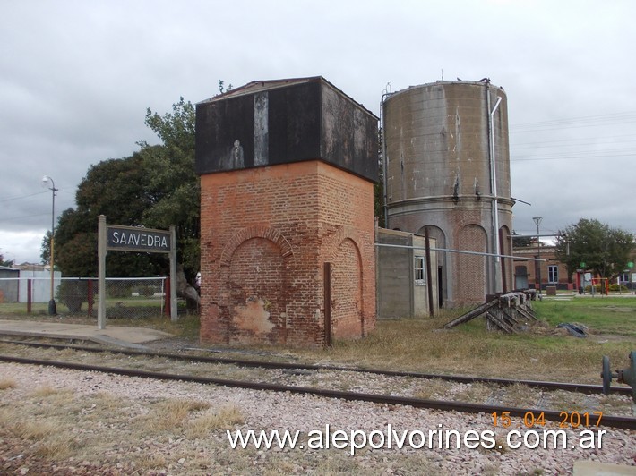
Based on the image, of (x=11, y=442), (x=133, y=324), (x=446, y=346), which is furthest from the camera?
(x=133, y=324)

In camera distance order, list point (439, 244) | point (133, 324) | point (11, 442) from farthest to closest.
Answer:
point (439, 244)
point (133, 324)
point (11, 442)

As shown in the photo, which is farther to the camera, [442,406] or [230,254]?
[230,254]

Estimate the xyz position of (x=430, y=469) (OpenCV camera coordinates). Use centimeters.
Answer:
(103, 213, 481)

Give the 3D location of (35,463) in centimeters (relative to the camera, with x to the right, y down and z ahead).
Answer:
(-277, 221, 514)

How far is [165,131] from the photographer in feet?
71.5

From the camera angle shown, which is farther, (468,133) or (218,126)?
(468,133)

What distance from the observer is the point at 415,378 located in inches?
341

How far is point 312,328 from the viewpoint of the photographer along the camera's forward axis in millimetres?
12172

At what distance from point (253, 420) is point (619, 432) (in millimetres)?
4140

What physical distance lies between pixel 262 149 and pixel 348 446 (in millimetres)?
9026

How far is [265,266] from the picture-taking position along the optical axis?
12969 millimetres

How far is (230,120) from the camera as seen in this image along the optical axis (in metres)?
13.7

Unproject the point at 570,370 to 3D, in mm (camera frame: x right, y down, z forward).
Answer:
(4412, 2327, 9172)

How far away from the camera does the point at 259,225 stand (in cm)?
1308

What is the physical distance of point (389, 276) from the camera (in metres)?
22.2

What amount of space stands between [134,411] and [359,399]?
302cm

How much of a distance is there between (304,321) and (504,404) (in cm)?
605

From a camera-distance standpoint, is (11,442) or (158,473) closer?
(158,473)

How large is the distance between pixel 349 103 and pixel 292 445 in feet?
34.0

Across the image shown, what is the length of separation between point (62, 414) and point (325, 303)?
651cm

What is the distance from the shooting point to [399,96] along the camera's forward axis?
96.0 feet

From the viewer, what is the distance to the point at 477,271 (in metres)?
27.0
